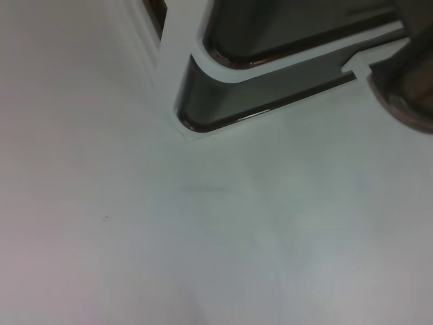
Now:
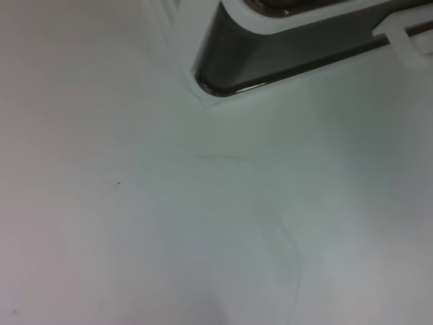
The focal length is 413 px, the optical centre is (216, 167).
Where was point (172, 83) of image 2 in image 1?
[156, 121]
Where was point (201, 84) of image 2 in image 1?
[183, 121]
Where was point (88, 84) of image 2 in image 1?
[78, 124]
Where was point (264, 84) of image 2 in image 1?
[242, 119]
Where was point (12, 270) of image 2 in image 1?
[9, 302]
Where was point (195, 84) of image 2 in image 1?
[178, 122]
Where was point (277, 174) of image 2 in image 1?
[257, 202]
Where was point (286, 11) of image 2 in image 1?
[252, 63]
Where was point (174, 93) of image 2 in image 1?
[159, 130]
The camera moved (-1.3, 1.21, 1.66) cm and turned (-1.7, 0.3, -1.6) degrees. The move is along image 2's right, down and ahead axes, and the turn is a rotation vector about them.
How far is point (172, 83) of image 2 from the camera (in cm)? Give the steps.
Same point in image 1: (156, 121)
Lens distortion: small
Without the rotation = (156, 121) rotated by (1.7, -0.3, 1.6) degrees = (155, 107)
Disparity in y = 107 - 83 = 24 px
Pixels from centre = 107 - 167 = -60 px
Depth = (focal length · move down - pixels from centre · move ahead) / disparity = (413 · 1.21 - (-60) · 1.66) / 24 = (499.73 - (-99.6)) / 24 = 599.33 / 24 = 25.0 cm
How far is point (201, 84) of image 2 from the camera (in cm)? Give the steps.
Same point in image 1: (183, 121)
Lens distortion: small
Without the rotation = (183, 121) rotated by (1.7, -0.3, 1.6) degrees = (182, 108)
Disparity in y = 108 - 84 = 24 px
Pixels from centre = 108 - 167 = -59 px
Depth = (focal length · move down - pixels from centre · move ahead) / disparity = (413 · 1.21 - (-59) · 1.66) / 24 = (499.73 - (-97.94)) / 24 = 597.67 / 24 = 24.9 cm
